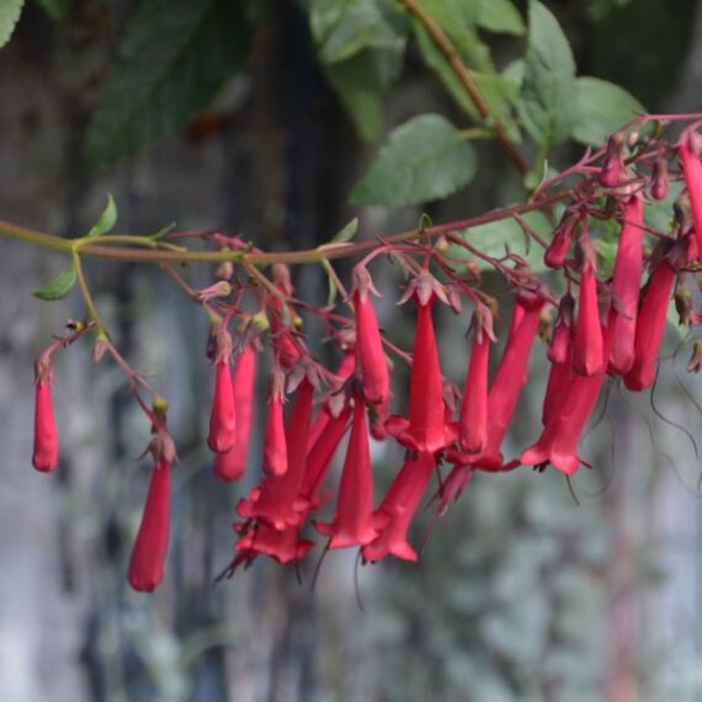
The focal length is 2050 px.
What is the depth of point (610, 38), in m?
0.594
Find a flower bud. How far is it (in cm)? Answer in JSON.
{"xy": [659, 179], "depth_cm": 40.5}
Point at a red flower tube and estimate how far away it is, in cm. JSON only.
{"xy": [627, 287], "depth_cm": 41.8}
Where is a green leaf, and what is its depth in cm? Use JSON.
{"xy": [418, 164], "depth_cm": 51.1}
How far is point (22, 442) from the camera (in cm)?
62.8
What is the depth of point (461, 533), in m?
0.679
